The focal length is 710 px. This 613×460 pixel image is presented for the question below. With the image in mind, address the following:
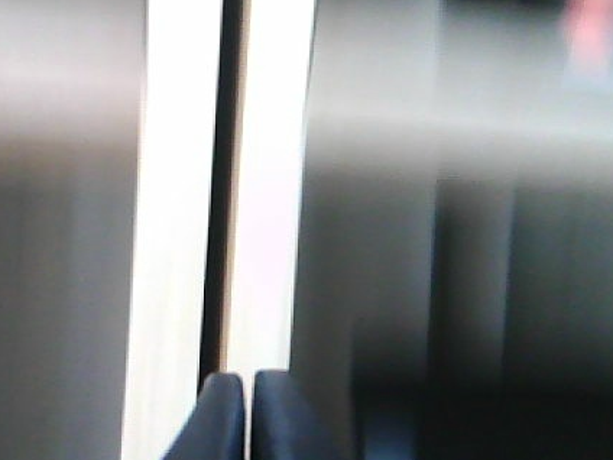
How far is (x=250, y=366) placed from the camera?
7.53 inches

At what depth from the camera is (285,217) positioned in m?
0.250

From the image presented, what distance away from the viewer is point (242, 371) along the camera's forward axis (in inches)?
7.51

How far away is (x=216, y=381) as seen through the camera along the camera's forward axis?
0.360 ft

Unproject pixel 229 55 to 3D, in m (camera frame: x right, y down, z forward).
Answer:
(-0.028, -0.062, 0.254)

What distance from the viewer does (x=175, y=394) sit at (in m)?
0.244

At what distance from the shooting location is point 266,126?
0.252m

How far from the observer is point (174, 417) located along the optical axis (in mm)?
239

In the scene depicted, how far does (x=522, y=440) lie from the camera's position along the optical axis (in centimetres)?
47.4

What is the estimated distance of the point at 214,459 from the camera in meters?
0.086
